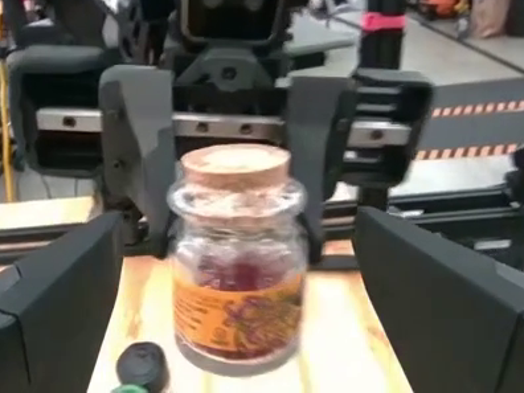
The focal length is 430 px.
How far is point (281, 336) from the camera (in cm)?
11.7
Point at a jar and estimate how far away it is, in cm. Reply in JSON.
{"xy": [232, 267], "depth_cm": 11.0}
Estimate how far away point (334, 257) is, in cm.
59.3
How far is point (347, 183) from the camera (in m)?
0.212
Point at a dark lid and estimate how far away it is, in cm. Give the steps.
Pixel: (135, 365)
Edges: (117, 367), (167, 367)
Size in the image = 167 - 117 = 50 px
Actual size ≈ 4.3 cm
Depth = focal length × actual size / size in the image = 430 × 4.3 / 50 = 37.0 cm
